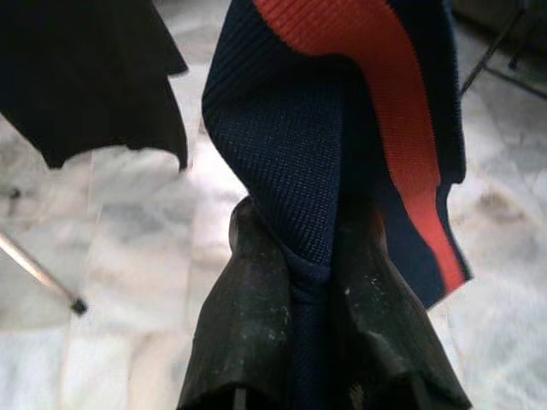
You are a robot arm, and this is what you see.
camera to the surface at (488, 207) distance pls 0.875 m
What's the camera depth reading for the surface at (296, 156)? 0.067 m
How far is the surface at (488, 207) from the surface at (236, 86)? 0.990 m
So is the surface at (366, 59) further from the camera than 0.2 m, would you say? no
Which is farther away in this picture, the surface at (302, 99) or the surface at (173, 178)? the surface at (173, 178)
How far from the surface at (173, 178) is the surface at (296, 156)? 0.914 m
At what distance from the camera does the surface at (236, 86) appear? 0.062 m
